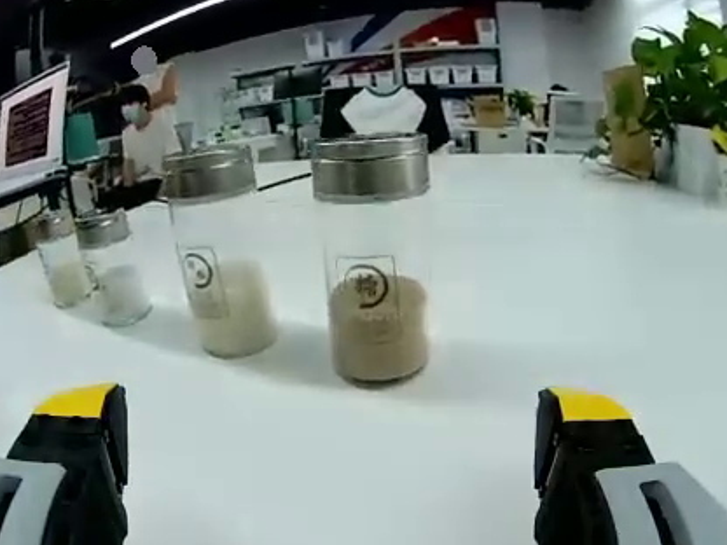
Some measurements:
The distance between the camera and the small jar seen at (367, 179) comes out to 14.3 cm.
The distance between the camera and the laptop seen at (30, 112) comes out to 62.3 cm.
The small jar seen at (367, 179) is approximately 4.6 cm in width.
